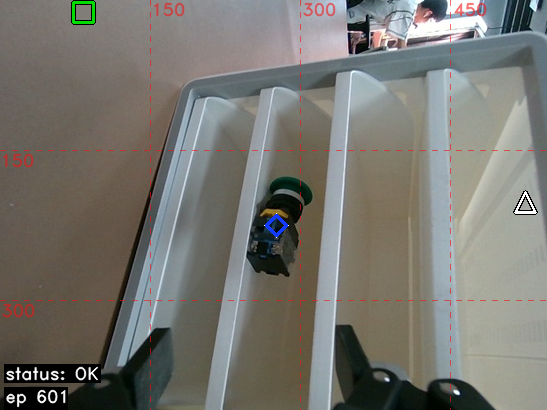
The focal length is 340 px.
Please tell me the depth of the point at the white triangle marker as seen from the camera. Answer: 237 mm
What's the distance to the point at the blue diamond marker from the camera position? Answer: 262 mm
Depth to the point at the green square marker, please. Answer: 220 mm
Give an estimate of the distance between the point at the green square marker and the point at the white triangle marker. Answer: 322 mm
